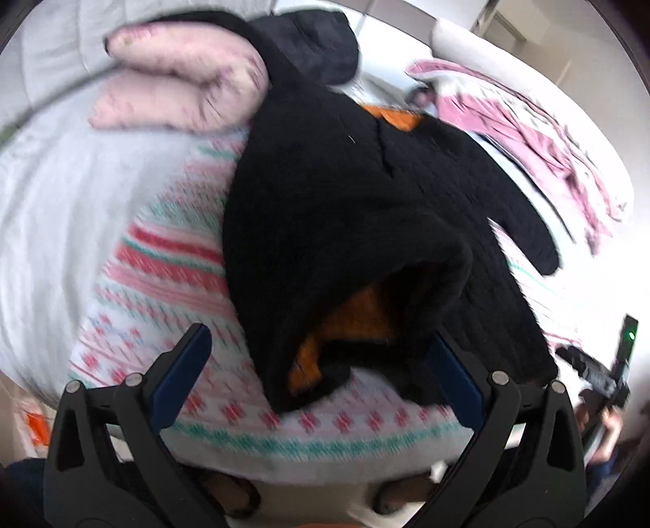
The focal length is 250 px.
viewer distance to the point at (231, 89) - 27.0 centimetres
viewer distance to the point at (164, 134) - 29.5 centimetres
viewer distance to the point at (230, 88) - 26.9 centimetres
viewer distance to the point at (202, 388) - 14.4 centimetres
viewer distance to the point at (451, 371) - 8.5 centimetres
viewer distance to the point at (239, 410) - 14.3 centimetres
